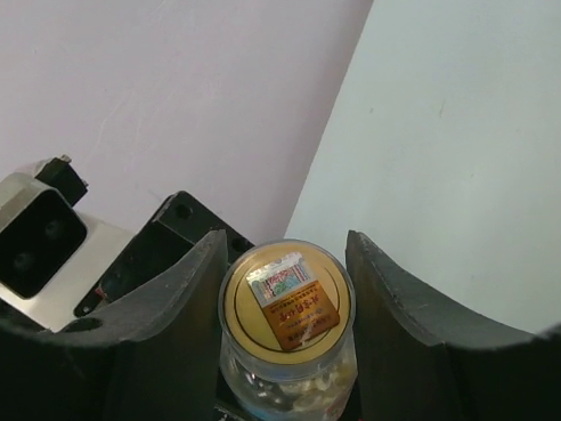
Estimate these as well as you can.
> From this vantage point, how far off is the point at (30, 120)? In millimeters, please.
596
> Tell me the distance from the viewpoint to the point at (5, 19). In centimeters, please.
57.2
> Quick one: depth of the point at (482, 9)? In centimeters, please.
61.1
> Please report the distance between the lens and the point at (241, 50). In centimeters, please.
76.4
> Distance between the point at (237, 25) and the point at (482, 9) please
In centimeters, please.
39.1
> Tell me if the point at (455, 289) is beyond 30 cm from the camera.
yes
